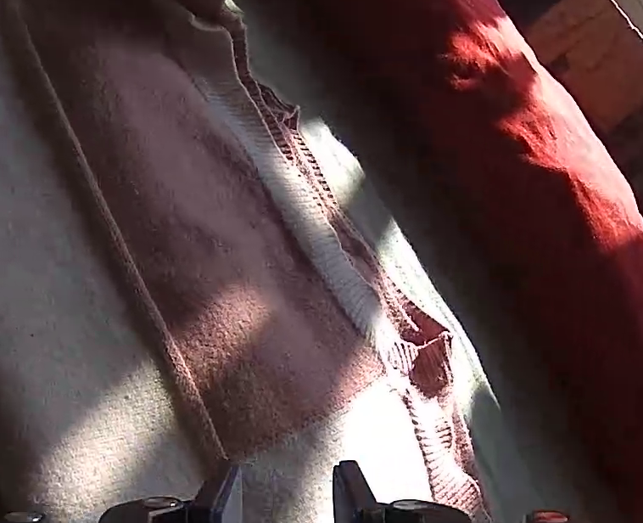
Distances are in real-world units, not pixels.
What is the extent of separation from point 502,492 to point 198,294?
0.268 m

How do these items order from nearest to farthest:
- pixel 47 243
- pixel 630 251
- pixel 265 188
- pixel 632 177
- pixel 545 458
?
pixel 47 243 → pixel 265 188 → pixel 545 458 → pixel 630 251 → pixel 632 177

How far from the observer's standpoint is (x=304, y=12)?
2.035 ft

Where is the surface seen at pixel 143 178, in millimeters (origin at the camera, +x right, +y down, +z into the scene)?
(-74, -36, 258)

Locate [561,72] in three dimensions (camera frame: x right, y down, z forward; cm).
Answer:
(63.9, -51.5, 156.1)

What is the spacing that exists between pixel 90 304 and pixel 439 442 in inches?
7.84

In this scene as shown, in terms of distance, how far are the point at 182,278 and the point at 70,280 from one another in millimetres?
48

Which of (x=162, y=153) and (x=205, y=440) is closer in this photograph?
(x=205, y=440)

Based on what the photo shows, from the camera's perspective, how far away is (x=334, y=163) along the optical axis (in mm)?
468

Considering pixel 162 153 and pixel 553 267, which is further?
pixel 553 267

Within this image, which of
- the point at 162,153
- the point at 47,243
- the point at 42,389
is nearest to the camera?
the point at 42,389

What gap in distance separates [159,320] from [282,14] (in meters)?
0.433

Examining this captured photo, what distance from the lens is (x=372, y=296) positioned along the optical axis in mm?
367

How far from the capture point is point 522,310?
59.5 centimetres

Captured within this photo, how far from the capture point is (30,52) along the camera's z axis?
25.2cm

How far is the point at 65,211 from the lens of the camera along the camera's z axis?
8.92 inches

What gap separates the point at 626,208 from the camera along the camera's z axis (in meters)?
0.684

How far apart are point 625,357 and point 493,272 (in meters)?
0.156

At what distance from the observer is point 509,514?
388 millimetres

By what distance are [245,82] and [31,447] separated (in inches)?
11.76

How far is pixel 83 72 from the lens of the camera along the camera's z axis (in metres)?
0.267

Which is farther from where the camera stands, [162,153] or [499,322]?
[499,322]

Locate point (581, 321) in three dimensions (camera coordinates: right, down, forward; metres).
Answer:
(0.248, 0.052, 0.567)
